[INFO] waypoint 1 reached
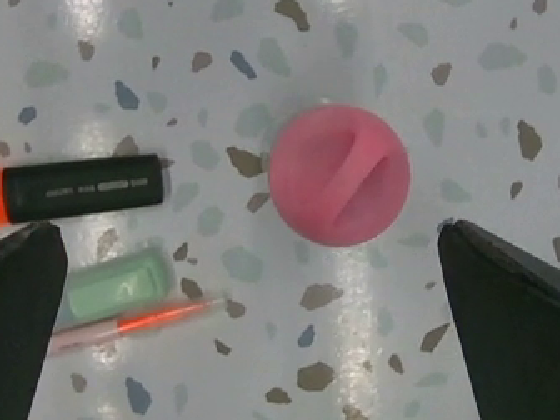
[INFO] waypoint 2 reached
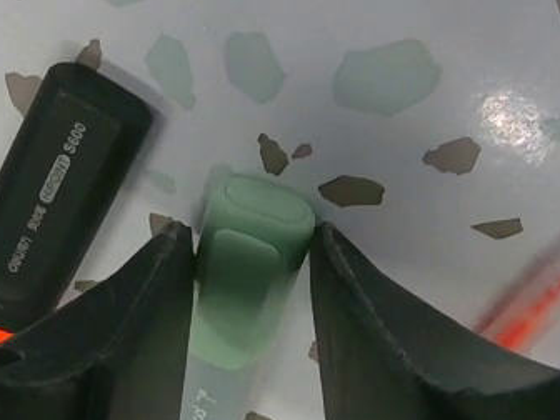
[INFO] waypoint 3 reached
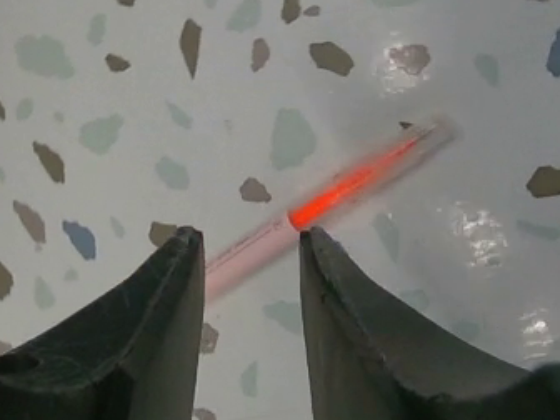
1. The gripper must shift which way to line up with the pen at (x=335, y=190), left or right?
right
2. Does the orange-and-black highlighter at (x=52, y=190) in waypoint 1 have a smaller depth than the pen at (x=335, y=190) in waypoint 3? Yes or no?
no
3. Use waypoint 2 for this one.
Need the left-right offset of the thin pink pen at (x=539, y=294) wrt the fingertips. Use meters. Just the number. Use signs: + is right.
0.065
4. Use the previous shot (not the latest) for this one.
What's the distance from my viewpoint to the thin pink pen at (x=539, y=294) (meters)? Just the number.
0.147
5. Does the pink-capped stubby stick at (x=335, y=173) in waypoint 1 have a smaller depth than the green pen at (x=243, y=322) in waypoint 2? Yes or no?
no
